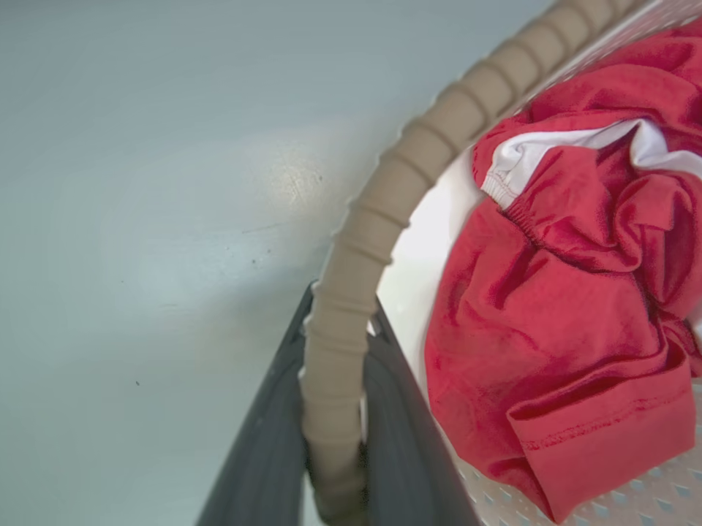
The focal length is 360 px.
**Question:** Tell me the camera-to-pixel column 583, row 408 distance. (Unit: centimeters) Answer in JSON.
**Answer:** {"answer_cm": 15.4}

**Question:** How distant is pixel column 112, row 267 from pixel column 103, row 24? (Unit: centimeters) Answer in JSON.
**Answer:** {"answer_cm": 13.1}

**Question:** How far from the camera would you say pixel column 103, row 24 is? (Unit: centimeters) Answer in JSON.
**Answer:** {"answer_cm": 18.5}

